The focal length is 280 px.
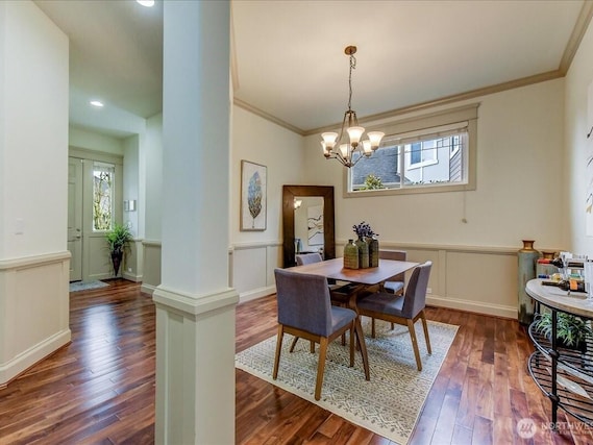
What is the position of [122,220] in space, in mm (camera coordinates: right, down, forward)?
(-3691, -45, 5697)

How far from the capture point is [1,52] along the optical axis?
1.91m

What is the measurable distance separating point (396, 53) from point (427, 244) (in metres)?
2.52

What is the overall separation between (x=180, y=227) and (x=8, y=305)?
6.60ft

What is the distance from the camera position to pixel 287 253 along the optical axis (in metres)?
4.79

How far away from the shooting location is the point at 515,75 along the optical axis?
340 centimetres

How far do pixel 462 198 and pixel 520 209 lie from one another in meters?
0.63

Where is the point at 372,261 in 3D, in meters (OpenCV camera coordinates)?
(0.78, 0.40, 2.91)

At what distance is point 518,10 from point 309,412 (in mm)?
3479

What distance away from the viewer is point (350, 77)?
3383 millimetres

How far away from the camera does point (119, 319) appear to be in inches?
128

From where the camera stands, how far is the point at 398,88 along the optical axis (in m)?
3.65

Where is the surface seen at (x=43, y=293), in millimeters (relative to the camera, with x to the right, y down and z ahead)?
(-2199, 614, 2301)

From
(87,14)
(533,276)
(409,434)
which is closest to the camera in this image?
(409,434)

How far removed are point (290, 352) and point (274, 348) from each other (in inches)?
6.6

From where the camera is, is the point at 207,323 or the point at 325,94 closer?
the point at 207,323

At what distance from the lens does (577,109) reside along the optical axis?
9.24 ft

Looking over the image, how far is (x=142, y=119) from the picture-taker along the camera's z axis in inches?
183

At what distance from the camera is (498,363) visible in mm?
2440

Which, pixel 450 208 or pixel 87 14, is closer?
pixel 87 14

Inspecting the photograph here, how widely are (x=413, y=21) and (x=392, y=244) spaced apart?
2840mm

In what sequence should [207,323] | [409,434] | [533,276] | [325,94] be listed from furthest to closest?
1. [325,94]
2. [533,276]
3. [409,434]
4. [207,323]

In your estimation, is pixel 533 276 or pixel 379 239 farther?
pixel 379 239
